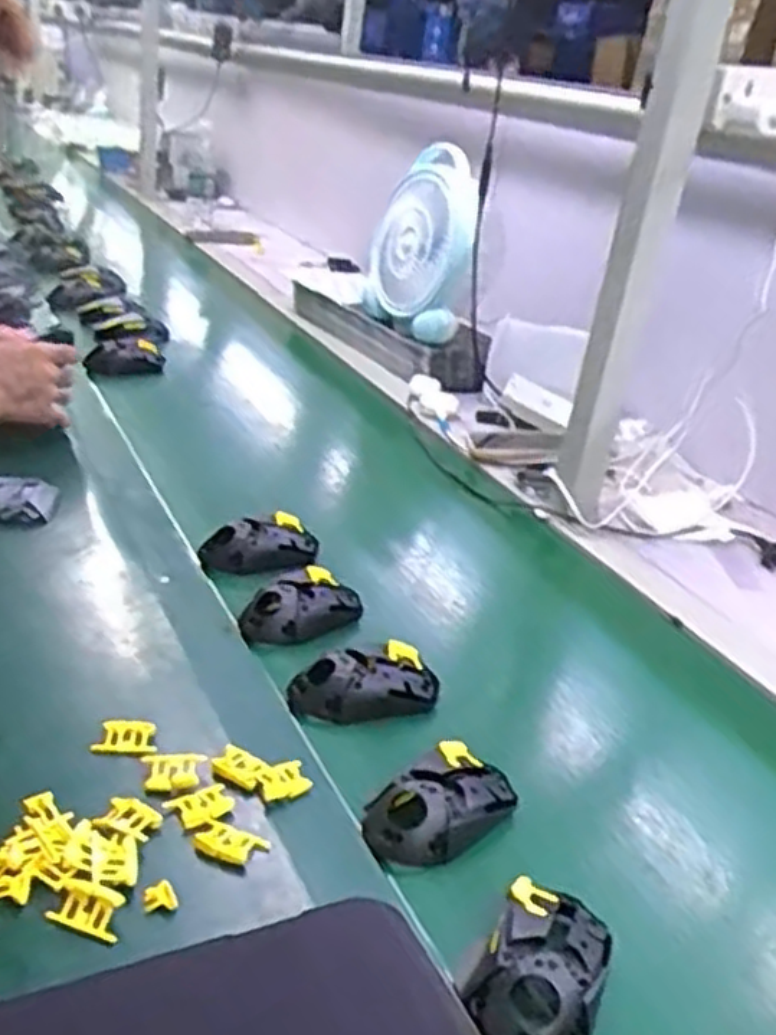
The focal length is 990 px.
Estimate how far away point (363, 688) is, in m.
0.748
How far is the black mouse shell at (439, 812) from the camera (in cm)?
65.3
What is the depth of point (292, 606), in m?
0.845
